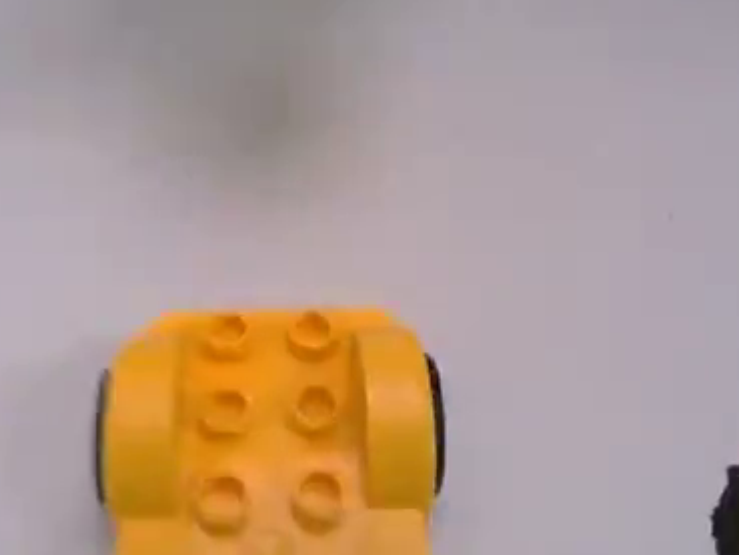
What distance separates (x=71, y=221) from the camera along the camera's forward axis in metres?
0.19

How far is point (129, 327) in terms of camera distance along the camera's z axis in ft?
0.58

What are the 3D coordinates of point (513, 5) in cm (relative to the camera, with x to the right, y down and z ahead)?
(4.9, -9.3, 26.3)

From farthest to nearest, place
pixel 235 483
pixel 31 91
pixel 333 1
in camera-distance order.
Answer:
pixel 333 1
pixel 31 91
pixel 235 483

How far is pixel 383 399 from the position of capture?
5.39 inches

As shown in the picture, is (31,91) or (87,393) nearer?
(87,393)

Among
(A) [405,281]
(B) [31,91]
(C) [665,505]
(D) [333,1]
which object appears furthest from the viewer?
(D) [333,1]

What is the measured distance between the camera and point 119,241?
0.19m

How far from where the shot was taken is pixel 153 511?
0.13 m

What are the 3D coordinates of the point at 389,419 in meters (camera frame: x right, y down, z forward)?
(0.003, 0.024, 0.136)

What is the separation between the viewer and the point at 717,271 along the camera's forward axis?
0.657 ft

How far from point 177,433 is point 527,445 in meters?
0.07

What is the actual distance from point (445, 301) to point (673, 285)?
0.06 m

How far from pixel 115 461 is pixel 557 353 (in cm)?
10.1

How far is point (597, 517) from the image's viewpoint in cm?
16.0

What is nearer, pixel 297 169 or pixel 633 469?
pixel 633 469

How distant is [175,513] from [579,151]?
150mm

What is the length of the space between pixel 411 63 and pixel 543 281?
87mm

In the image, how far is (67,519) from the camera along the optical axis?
151 mm

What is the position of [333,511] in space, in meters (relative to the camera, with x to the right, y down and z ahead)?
(-0.006, 0.039, 0.132)

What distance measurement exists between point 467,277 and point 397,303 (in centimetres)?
1.9

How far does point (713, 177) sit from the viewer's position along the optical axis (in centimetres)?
22.1

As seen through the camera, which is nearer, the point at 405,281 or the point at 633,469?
the point at 633,469
